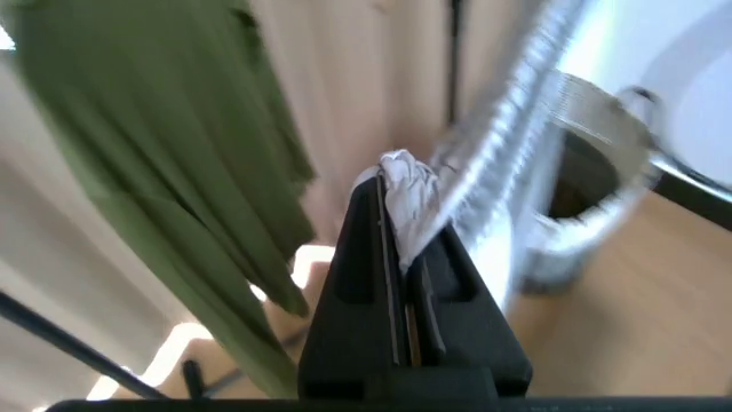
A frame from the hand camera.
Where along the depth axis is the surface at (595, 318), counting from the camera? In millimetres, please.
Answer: 1024 mm
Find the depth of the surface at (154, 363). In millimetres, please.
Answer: 950 mm
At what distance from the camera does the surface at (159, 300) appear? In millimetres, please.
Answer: 849 mm
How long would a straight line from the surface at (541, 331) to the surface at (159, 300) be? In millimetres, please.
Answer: 974 mm
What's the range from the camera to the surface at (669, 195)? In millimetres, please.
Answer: 1232 mm
